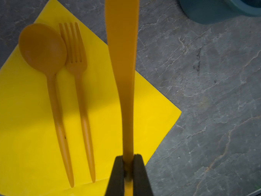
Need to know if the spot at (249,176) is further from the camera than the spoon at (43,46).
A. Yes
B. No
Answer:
A. Yes
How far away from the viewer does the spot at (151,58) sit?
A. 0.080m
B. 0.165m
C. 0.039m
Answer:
B. 0.165m
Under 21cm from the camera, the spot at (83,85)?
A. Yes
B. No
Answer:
A. Yes
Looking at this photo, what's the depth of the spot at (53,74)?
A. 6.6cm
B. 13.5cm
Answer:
B. 13.5cm
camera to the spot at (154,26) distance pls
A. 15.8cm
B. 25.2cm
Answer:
A. 15.8cm
